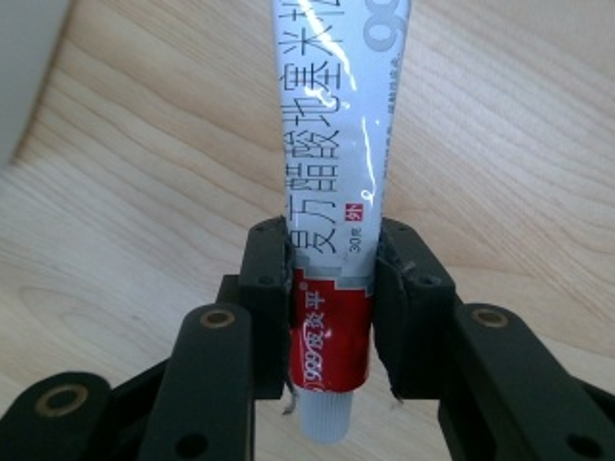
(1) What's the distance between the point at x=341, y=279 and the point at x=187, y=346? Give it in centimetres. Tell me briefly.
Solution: Roughly 4.1 centimetres in a straight line.
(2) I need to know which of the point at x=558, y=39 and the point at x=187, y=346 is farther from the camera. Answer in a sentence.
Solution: It's the point at x=558, y=39.
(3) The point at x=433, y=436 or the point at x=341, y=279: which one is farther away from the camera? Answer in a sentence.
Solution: The point at x=433, y=436 is the more distant one.
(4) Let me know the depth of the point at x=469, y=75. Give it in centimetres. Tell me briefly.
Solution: Close to 16.0 centimetres.
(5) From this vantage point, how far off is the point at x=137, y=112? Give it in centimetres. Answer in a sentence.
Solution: That's 16.6 centimetres.
